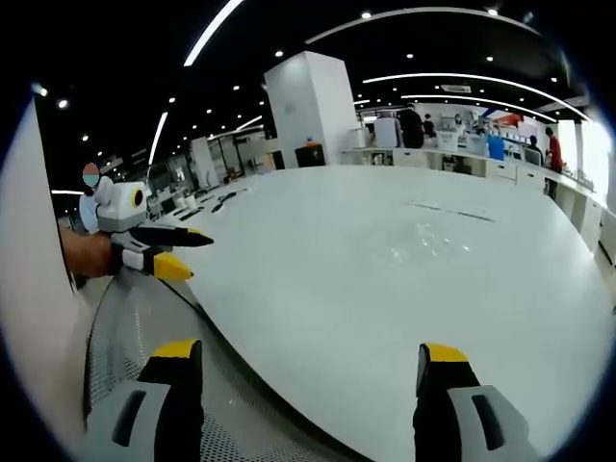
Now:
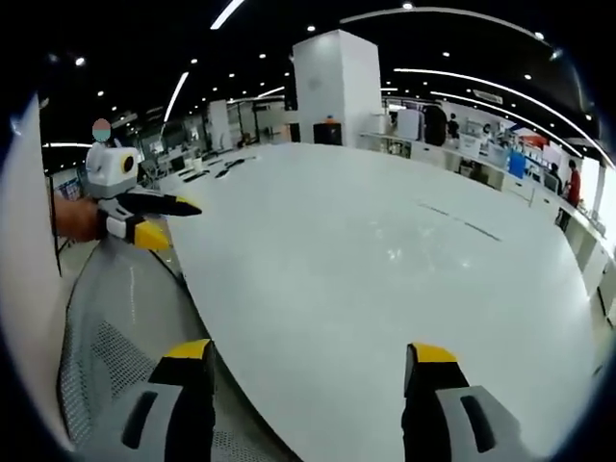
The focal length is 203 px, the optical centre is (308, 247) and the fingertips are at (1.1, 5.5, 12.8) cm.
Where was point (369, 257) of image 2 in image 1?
[372, 262]
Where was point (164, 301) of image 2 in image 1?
[183, 330]
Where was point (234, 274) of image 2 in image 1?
[252, 297]
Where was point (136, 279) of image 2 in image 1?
[153, 311]
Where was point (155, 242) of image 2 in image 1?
[177, 270]
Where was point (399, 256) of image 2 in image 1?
[399, 258]
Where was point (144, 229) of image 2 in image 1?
[164, 259]
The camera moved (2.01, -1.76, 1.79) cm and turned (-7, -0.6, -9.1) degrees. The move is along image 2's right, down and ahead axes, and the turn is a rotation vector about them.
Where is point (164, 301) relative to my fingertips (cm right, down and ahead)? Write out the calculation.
In image 1: (183, 330)
Lens distortion: too large to triangulate
Depth by eye ≈ 23.4 cm
Right of the camera ≈ -21.1 cm
Down from the camera ≈ 7.9 cm
From the fingertips = (right, down, depth) - fingertips = (-21.1, 7.9, 23.4) - (1.1, 5.5, 12.8) = (-22.2, 2.4, 10.6) cm
Between the fingers? no
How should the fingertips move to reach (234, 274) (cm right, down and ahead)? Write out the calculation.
In image 1: (252, 297)
Lens distortion: small
Corrected for the turn = (252, 297) rotated by (7, 0.6, 9.1) degrees = (250, 262)
Shift in x = 250 - 234 = 16 px
Pixels from centre = 250 - 308 = -58 px
Depth = (focal length * move right - pixels from centre * move ahead) / shift = (203 * 2.01 - (-58) * 1.79) / 16 = (408.03 - (-103.82)) / 16 = 511.85 / 16 = 32.0 cm
Right of the camera ≈ -12.4 cm
Down from the camera ≈ 4.6 cm
From the fingertips = (right, down, depth) - fingertips = (-12.4, 4.6, 32.0) - (1.1, 5.5, 12.8) = (-13.5, -0.9, 19.2) cm
Between the fingers? no
